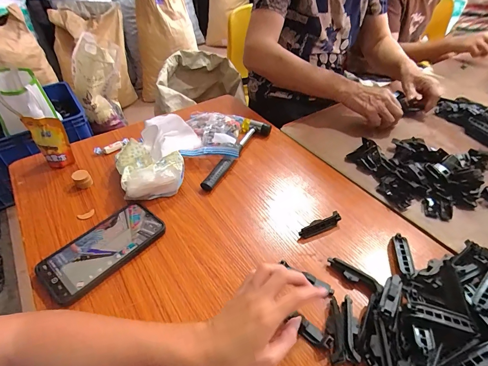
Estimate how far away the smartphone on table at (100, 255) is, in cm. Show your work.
Opposite edges: (48, 292), (153, 213)
Physical span parallel to the image plane: about 18.7 cm
Span in pixels = sqrt((153 - 48)^2 + (292 - 213)^2) = 131 px
Focal length: about 290 px
Distance = focal length * physical span / span in pixels = 290 * 18.7 / 131 = 41.4 cm
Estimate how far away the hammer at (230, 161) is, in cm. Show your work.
Opposite edges: (200, 185), (264, 122)
Physical span parallel to the image plane: about 17.5 cm
Span in pixels = sqrt((264 - 200)^2 + (185 - 122)^2) = 90 px
Distance = focal length * physical span / span in pixels = 290 * 17.5 / 90 = 56.4 cm
